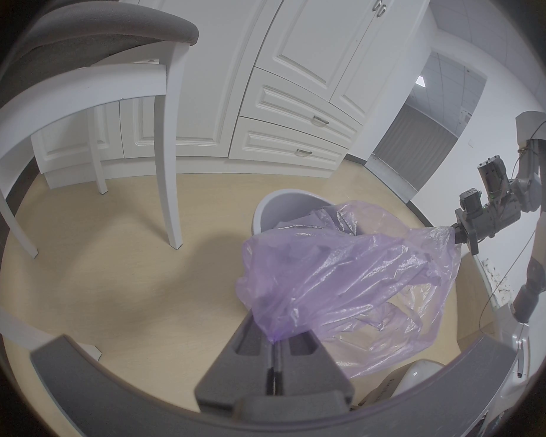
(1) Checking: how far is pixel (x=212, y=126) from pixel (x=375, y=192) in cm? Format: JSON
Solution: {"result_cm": 162.5}
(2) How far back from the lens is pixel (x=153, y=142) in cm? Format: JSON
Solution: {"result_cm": 40.9}
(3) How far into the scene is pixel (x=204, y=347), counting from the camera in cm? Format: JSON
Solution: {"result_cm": 23.4}
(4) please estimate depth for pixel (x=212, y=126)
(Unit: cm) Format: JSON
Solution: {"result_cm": 47.9}
